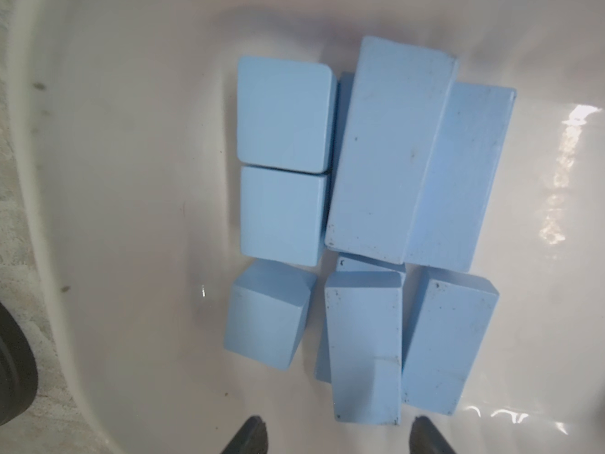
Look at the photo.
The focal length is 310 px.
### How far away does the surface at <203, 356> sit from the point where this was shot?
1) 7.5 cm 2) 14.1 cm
2

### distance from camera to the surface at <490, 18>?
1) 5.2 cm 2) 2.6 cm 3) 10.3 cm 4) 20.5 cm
3

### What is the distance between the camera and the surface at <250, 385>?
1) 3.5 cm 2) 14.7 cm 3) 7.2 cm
2

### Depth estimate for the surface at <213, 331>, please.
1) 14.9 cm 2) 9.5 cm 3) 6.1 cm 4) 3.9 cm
1

